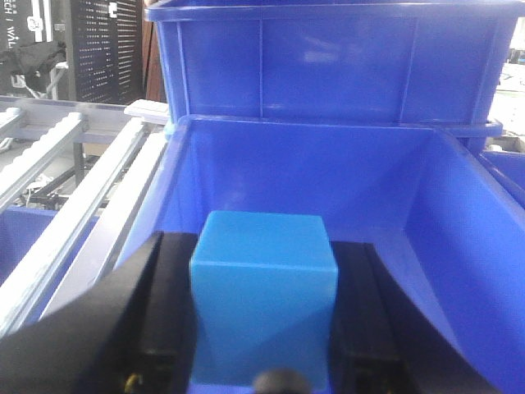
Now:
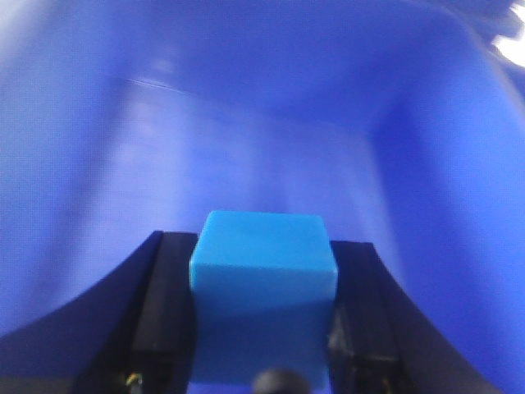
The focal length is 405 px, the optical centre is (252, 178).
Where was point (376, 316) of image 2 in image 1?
on the gripper
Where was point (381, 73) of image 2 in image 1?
[399, 182]
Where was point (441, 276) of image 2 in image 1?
[480, 329]
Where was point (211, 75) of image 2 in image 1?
[270, 205]
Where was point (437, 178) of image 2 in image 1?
[458, 253]
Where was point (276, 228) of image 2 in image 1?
moved
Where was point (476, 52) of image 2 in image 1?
[459, 157]
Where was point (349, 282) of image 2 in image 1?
on the gripper
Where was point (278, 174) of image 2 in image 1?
hidden
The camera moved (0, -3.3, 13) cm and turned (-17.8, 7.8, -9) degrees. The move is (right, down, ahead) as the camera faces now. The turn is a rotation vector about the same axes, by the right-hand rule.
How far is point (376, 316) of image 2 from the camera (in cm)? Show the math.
Match in image 1: it moves with the camera, so can't triangulate
Estimated depth ≈ 8.2 cm
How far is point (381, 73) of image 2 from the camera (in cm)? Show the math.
Match in image 1: (399, 182)
Lens distortion: small
With the camera's turn undone = (399, 182) rotated by (17.8, -7.8, 9) degrees = (351, 74)
Parallax in x = 351 - 381 = -30 px
Pixels from centre = 351 - 252 = 99 px
Depth = (focal length * move right - pixels from centre * move ahead) / parallax = (405 * 0 - 99 * 13) / (-30) = (0 - 1287) / (-30) = -1287 / (-30) = 42.9 cm
